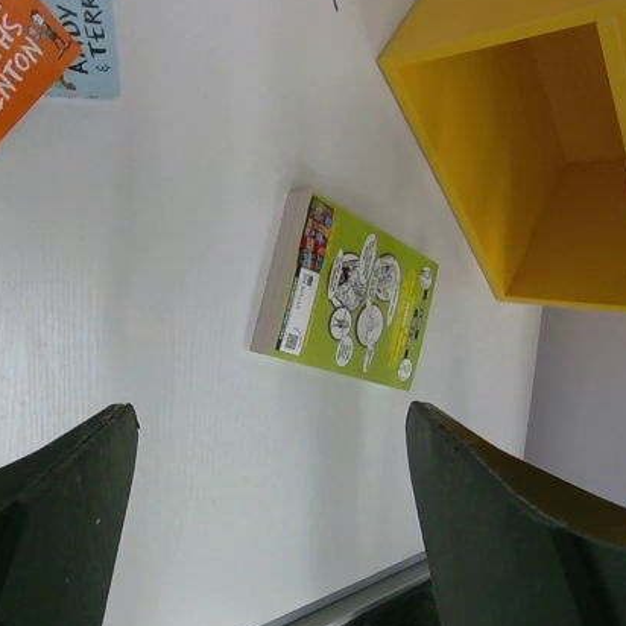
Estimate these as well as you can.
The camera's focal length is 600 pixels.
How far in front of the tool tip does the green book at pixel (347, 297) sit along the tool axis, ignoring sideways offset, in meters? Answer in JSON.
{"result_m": 0.270}
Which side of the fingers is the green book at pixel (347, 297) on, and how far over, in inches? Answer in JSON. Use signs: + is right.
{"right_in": 2.5}
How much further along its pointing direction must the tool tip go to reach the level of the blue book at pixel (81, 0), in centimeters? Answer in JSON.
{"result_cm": 27.1}
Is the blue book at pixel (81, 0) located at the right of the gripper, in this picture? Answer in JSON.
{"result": false}
